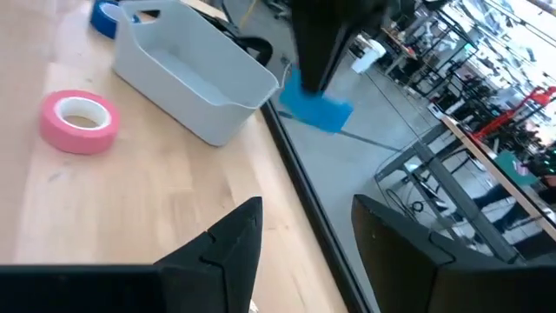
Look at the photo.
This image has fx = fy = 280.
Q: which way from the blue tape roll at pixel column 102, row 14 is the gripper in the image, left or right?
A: Right
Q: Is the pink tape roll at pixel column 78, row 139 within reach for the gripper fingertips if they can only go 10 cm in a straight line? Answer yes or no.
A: No
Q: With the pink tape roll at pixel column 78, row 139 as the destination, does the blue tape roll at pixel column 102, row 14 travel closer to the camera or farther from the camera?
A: Closer
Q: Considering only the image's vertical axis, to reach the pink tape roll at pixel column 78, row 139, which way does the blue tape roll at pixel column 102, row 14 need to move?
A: Down
